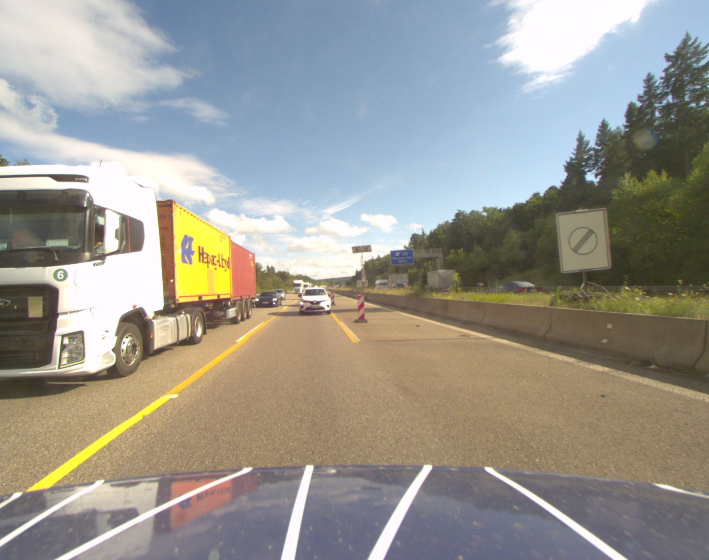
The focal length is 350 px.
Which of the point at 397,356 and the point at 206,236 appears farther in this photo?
the point at 206,236

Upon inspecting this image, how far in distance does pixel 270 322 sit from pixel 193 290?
734cm

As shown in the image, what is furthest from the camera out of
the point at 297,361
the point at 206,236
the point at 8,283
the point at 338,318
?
the point at 338,318

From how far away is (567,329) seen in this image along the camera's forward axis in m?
9.81

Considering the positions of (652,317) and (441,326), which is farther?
(441,326)

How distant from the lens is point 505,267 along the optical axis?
193 ft

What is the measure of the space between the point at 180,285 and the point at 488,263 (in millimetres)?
58662

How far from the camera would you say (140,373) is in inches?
263

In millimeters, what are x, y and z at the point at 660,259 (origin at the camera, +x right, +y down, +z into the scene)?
(26389, -1720, 34694)

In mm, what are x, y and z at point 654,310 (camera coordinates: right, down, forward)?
(5601, 592, 7466)

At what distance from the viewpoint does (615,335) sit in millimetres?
7829

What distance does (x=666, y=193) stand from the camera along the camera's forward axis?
32198 millimetres

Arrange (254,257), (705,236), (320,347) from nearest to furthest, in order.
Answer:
1. (320,347)
2. (254,257)
3. (705,236)

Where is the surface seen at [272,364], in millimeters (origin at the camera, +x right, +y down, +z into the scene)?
(-1858, 1867, 7460)

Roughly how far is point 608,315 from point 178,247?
10.2 metres

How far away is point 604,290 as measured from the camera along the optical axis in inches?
1429

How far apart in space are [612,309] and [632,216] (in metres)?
31.0

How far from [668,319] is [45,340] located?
34.6 feet

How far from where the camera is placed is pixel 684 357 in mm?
6570

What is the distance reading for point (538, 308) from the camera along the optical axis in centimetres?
1097

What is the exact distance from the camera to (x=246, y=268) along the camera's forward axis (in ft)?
55.9

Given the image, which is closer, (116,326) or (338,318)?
(116,326)

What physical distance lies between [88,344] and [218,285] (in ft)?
24.3
